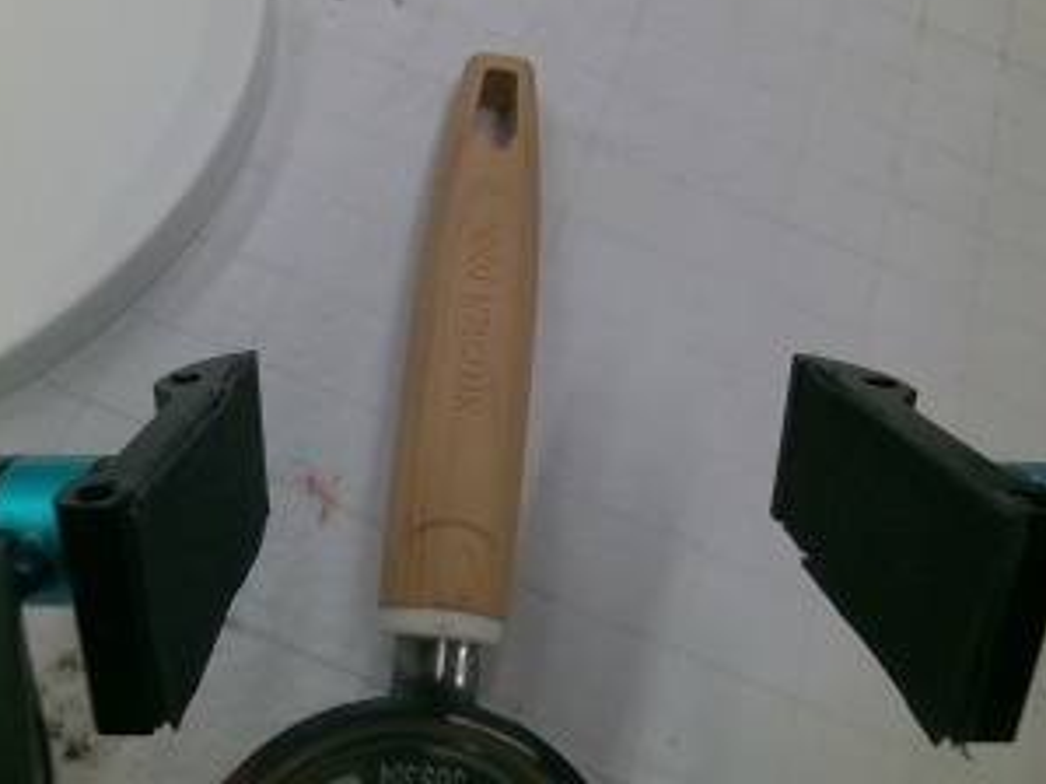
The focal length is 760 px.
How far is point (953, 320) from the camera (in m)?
0.172
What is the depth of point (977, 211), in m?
0.184
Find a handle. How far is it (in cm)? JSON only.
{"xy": [470, 344], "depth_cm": 13.6}
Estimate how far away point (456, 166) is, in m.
0.154
